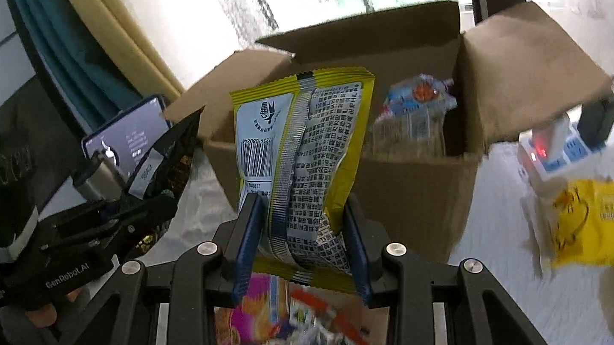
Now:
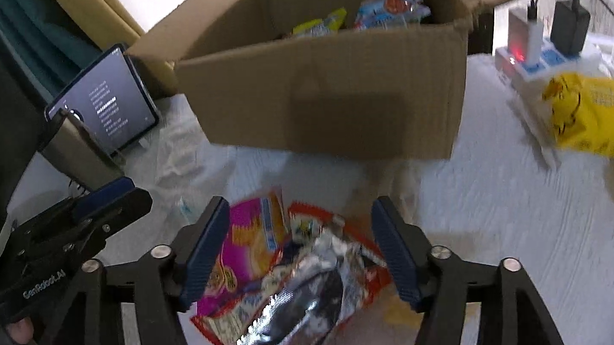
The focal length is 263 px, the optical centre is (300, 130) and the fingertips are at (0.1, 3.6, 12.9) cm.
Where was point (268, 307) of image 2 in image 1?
out of view
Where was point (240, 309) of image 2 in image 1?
out of view
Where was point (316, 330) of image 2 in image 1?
out of view
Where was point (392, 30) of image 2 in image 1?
[407, 151]
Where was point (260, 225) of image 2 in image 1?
[267, 299]
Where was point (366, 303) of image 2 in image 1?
out of view
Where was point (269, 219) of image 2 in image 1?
[275, 296]
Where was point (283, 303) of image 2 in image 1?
out of view
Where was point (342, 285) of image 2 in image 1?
out of view
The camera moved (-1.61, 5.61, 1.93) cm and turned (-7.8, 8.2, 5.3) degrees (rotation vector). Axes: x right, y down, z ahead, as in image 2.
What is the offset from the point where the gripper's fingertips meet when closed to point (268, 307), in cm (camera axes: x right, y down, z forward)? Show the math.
In image 1: out of view, so can't triangulate
Depth ≈ 13.5 cm
Right of the camera ≈ -2.0 cm
Down from the camera ≈ 11.0 cm
From the fingertips = (right, down, depth) - fingertips = (-2.0, 11.0, 13.5) - (0.1, 3.6, 12.9) = (-2.1, 7.4, 0.6) cm
Between the fingers? no
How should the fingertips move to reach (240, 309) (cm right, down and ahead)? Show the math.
In image 1: out of view, so can't triangulate
Depth ≈ 14.2 cm
Right of the camera ≈ -4.0 cm
Down from the camera ≈ 12.0 cm
From the fingertips = (right, down, depth) - fingertips = (-4.0, 12.0, 14.2) - (0.1, 3.6, 12.9) = (-4.1, 8.4, 1.3) cm
Between the fingers? no
